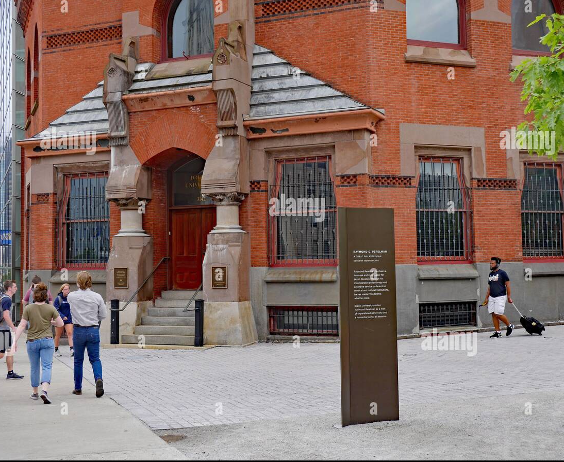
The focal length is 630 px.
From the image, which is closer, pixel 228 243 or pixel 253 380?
pixel 253 380

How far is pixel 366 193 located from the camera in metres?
14.5

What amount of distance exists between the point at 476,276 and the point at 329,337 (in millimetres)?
3872

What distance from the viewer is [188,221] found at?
17.4 metres

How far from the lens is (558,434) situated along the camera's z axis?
6345mm

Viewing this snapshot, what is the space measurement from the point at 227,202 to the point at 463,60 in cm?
684

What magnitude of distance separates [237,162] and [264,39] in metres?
3.58

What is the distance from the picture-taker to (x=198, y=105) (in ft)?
51.6

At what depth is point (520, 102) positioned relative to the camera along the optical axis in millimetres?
16179

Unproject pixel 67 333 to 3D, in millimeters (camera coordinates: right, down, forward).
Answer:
(-3162, 1511, 9442)

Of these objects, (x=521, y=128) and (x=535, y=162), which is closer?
(x=521, y=128)

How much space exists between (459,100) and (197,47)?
715 cm

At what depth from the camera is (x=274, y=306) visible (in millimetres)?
15380

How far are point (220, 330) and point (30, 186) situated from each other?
9.11m

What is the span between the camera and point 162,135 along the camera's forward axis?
634 inches

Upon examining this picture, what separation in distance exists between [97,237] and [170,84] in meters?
4.98

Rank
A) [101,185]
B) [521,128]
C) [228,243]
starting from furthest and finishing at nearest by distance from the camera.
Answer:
[101,185], [228,243], [521,128]

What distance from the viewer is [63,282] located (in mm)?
17913

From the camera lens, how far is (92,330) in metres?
9.43

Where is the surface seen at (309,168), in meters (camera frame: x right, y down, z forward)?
(0.68, -1.52, 15.53)

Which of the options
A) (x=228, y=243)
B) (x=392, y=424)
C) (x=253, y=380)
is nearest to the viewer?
(x=392, y=424)

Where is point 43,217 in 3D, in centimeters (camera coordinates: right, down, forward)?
(-686, -38, 1843)

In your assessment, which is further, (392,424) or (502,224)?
(502,224)
